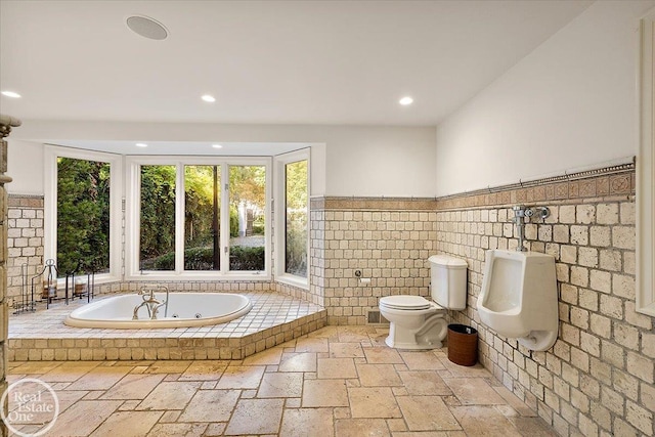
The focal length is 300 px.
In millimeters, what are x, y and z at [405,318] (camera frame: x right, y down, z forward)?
(779, 998, 2982)

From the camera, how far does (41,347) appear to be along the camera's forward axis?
2707mm

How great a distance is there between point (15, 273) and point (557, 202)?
5353mm

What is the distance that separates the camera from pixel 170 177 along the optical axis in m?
4.39

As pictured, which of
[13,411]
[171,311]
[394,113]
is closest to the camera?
[13,411]

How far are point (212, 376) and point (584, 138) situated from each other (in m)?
3.10

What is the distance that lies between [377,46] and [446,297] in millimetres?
2319

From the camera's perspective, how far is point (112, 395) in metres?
2.23

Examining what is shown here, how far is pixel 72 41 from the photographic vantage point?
194 centimetres

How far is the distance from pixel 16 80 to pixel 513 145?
4.04 meters

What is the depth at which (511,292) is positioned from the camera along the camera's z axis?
7.11ft

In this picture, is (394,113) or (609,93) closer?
(609,93)

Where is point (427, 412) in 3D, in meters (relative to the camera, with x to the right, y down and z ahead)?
(0.68, 1.33, 2.05)

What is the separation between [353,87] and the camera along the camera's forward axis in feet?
8.58

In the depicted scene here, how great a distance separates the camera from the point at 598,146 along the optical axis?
1.62 m

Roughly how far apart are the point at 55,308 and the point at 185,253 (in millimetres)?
1504

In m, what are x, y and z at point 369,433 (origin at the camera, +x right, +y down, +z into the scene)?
(0.26, 1.33, 1.86)

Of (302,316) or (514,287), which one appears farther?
(302,316)

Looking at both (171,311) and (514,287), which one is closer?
(514,287)

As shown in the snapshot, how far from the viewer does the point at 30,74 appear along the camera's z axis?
238 cm

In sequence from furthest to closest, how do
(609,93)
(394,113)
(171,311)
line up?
1. (171,311)
2. (394,113)
3. (609,93)

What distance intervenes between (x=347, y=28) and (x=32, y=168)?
13.5 feet

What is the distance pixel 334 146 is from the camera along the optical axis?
3641mm
